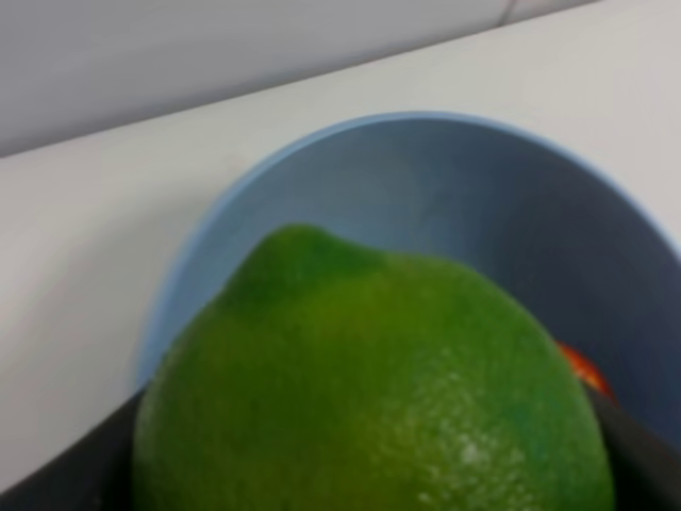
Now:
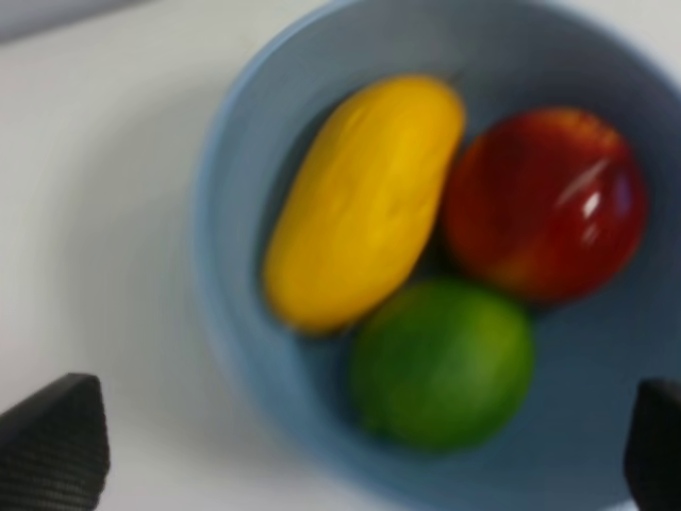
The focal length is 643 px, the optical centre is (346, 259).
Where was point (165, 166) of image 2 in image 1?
[134, 279]
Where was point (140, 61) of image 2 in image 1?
[117, 173]
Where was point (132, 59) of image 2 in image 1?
[108, 171]
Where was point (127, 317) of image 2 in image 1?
hidden
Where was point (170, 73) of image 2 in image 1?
[146, 186]
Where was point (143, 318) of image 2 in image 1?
hidden
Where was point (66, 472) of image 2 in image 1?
on the gripper
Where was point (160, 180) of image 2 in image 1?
[127, 293]
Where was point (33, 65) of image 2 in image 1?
[7, 176]
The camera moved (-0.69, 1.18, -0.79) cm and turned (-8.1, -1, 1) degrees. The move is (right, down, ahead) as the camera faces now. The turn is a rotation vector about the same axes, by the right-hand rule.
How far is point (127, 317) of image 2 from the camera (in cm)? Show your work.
Match in image 1: hidden, so can't triangulate
Estimated depth ≈ 27.0 cm
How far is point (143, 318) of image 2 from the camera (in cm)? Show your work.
Match in image 1: hidden, so can't triangulate
Estimated depth ≈ 27.0 cm
